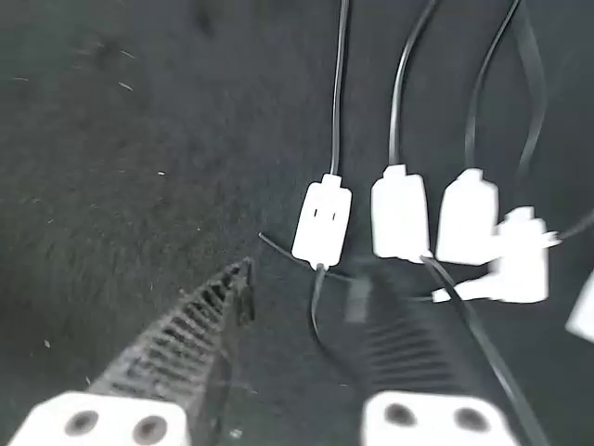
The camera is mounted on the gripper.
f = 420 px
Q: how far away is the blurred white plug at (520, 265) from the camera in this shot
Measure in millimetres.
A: 268 millimetres
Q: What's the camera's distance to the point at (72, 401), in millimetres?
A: 75 millimetres
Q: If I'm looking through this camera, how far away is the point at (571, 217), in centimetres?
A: 27.1 centimetres
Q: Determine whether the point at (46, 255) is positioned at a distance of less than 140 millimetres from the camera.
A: no
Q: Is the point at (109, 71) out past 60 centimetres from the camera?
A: no
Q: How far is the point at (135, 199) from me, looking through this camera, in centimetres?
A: 28.2 centimetres
